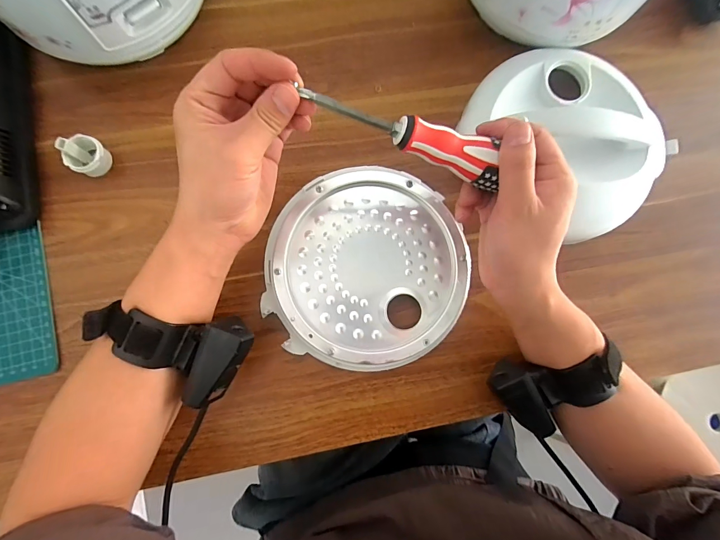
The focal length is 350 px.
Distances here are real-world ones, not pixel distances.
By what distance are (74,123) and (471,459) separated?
572mm

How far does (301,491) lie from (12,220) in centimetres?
39.4

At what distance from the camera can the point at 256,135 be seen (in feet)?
0.75

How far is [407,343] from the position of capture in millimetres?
325

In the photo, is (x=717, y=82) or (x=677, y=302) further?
(x=717, y=82)

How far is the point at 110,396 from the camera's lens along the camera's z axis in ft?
0.81

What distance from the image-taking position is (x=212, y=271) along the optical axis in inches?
10.55

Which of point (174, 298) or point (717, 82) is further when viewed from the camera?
point (717, 82)

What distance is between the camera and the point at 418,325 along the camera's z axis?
32.9 cm

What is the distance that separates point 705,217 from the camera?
0.39m

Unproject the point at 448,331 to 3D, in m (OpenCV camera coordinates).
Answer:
(0.085, 0.059, 0.334)

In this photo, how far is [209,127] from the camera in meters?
0.23

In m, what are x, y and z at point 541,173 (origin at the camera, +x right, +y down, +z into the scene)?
(0.135, -0.072, 0.257)

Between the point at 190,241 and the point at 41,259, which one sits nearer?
the point at 190,241

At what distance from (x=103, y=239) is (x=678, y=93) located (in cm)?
69.3

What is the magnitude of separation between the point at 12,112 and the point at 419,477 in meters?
0.55

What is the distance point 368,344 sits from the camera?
12.89 inches

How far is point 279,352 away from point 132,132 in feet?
0.89

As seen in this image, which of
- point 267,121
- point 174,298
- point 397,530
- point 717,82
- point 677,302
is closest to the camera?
point 267,121

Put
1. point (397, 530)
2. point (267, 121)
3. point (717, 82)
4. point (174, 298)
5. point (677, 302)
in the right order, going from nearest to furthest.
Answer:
point (267, 121), point (174, 298), point (397, 530), point (677, 302), point (717, 82)

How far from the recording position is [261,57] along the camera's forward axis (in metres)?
0.21

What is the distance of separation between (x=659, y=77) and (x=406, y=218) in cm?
41.0

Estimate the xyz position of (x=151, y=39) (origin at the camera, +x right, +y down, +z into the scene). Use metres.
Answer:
(-0.197, -0.217, 0.328)
